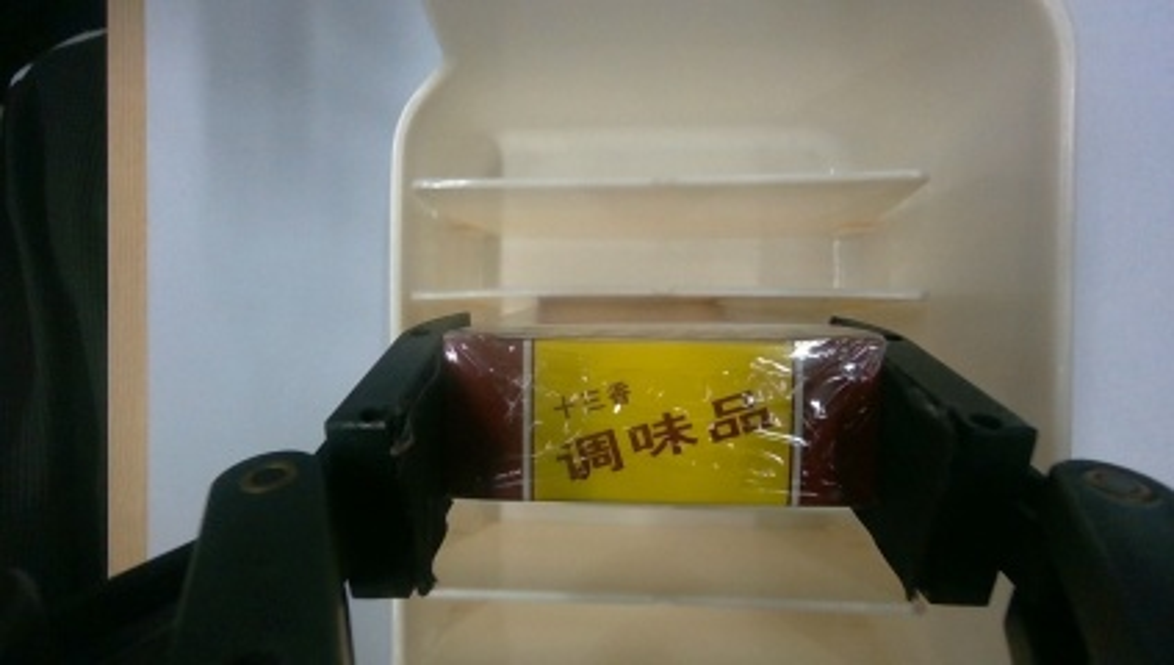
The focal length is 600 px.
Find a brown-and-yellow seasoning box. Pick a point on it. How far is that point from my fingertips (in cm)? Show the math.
Where the fingertips would meet: at (633, 367), depth: about 11.2 cm
Brown-and-yellow seasoning box: at (718, 414), depth: about 8.1 cm
Forward = object depth - fingertip depth = 8.1 - 11.2 = -3.1 cm
Right of the fingertips: about 0.9 cm
Down from the fingertips: about 0.4 cm
Total distance = sqrt(forward^2 + right^2 + down^2) = sqrt((-3.1)^2 + 0.9^2 + 0.4^2) = 3.3 cm
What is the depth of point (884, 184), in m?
0.145
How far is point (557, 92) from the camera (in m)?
0.175
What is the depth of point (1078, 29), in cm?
19.4
